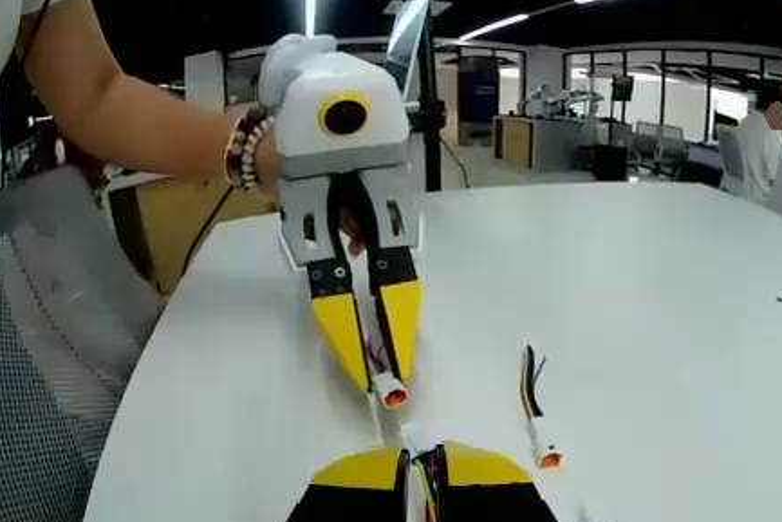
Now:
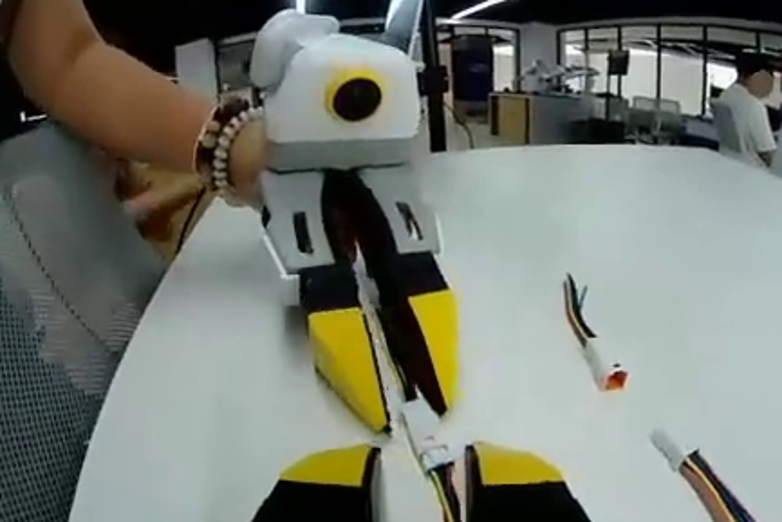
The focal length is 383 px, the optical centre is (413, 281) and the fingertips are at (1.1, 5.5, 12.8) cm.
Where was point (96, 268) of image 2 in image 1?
[98, 311]
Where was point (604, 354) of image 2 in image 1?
[542, 435]
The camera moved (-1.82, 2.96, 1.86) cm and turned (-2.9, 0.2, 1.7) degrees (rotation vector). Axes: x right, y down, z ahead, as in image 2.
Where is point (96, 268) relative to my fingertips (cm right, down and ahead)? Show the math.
Same point in image 1: (98, 311)
Lens distortion: too large to triangulate
Depth by eye ≈ 20.7 cm
Right of the camera ≈ -23.0 cm
Down from the camera ≈ -1.0 cm
From the fingertips = (right, down, depth) − fingertips = (-23.0, -1.0, 20.7) − (1.1, 5.5, 12.8) = (-24.1, -6.5, 7.9) cm
Between the fingers? no
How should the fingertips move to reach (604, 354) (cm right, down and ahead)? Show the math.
Same point in image 1: (542, 435)
Lens distortion: too large to triangulate
Depth by eye ≈ 15.3 cm
Right of the camera ≈ 8.4 cm
Down from the camera ≈ 3.2 cm
From the fingertips = (right, down, depth) − fingertips = (8.4, 3.2, 15.3) − (1.1, 5.5, 12.8) = (7.3, -2.3, 2.5) cm
Between the fingers? no
